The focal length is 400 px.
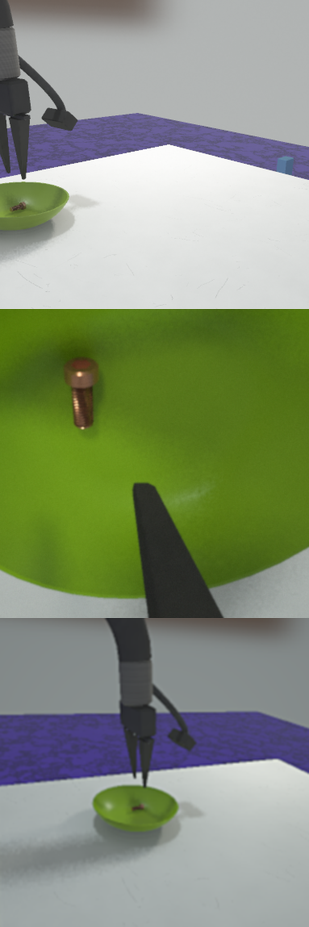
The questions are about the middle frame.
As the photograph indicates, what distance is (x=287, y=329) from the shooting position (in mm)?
136

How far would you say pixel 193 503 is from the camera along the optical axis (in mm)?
197

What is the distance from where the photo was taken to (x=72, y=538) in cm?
18.8

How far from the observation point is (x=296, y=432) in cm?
16.9

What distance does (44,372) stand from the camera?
141 millimetres

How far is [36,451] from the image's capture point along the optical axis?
0.541ft

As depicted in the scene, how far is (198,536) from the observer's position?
0.652 feet
